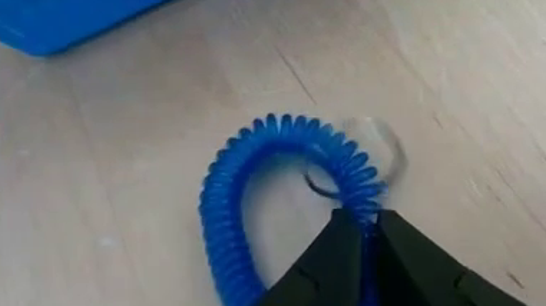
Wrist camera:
Nearer to camera: point (x=35, y=127), or point (x=535, y=135)?
A) point (x=35, y=127)
B) point (x=535, y=135)

B

I'd like the distance from the camera to point (x=455, y=266).
A) 2.9 inches
B) 1.8 inches

A

Checking: how far is point (x=15, y=33) from my camera right now?
A) 6.0 inches
B) 12.0 inches
C) 24.1 inches

A

